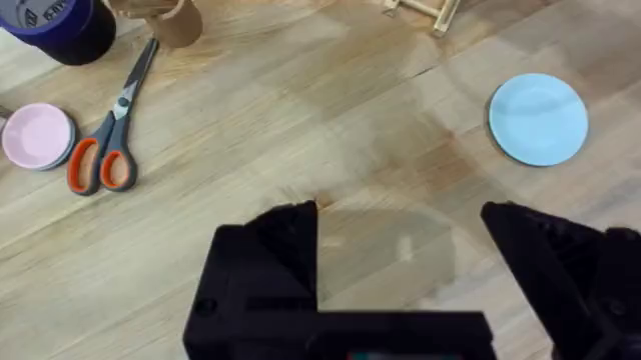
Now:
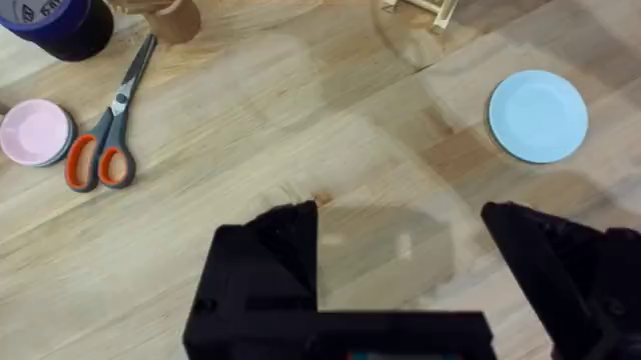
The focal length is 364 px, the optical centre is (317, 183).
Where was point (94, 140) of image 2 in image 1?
[96, 144]
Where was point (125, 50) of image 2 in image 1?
[127, 54]
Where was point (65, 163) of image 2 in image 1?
[67, 167]
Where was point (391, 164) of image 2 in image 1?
[391, 167]
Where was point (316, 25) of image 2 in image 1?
[317, 29]
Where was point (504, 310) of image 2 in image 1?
[506, 312]
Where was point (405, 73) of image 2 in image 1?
[404, 77]
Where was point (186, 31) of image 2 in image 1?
[188, 35]
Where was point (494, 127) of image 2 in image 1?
[494, 130]
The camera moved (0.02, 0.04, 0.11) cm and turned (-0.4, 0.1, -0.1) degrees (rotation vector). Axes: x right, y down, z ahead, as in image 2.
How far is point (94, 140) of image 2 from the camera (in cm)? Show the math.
In image 1: (96, 144)
Lens distortion: small
Without the rotation = (96, 144) rotated by (0.4, -0.1, 0.1) degrees = (95, 141)
Shift in x = 95 - 94 = 1 px, too small to triangulate
Estimated depth ~ 43.3 cm
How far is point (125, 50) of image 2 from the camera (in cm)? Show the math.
In image 1: (127, 54)
Lens distortion: small
Without the rotation = (127, 54) rotated by (0.4, -0.1, 0.1) degrees = (126, 51)
Shift in x = 126 - 125 = 1 px, too small to triangulate
Estimated depth ~ 45.9 cm
